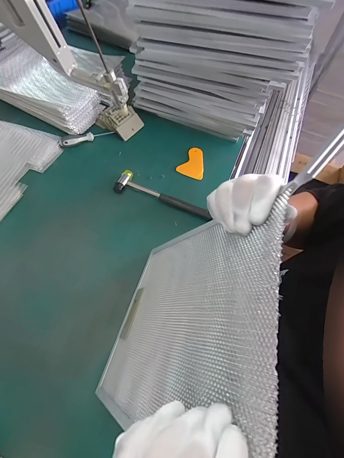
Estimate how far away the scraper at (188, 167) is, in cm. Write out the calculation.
Opposite edges: (195, 147), (195, 179)
True span ≈ 8.8 cm
Apparent span = 179 - 147 = 32 px
Focal length ≈ 240 px
Distance = focal length · true span / apparent span = 240 · 8.8 / 32 = 66.0 cm
